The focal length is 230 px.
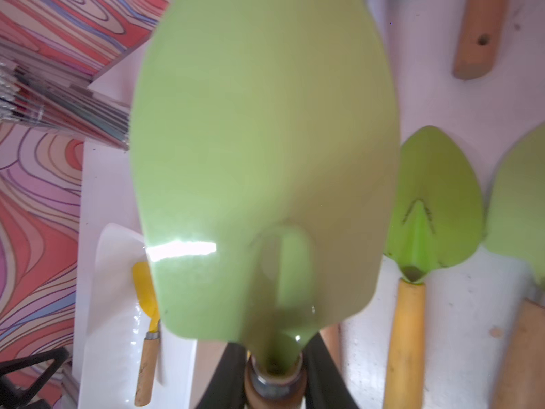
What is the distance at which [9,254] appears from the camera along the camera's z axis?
534 mm

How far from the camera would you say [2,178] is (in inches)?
20.57

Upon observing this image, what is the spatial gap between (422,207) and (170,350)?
381 millimetres

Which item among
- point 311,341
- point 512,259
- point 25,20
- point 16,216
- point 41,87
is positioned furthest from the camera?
point 16,216

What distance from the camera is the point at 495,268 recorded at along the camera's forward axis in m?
0.157

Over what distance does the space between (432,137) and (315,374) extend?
0.182 meters

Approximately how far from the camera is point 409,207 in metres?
0.168

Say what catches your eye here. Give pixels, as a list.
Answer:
- green shovel (262, 142)

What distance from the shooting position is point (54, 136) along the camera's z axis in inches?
23.39

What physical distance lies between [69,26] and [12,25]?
128mm

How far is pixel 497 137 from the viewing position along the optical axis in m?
0.160

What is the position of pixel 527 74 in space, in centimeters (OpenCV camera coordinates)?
(17.2, -8.2, 15.3)

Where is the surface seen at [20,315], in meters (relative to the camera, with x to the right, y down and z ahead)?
(-0.606, 0.248, 0.550)

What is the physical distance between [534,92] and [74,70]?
2.862 ft

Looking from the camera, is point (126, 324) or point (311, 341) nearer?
point (311, 341)

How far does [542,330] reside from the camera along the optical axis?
130 millimetres

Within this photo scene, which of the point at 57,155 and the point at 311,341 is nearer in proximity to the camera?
the point at 311,341

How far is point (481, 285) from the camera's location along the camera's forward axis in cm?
16.0
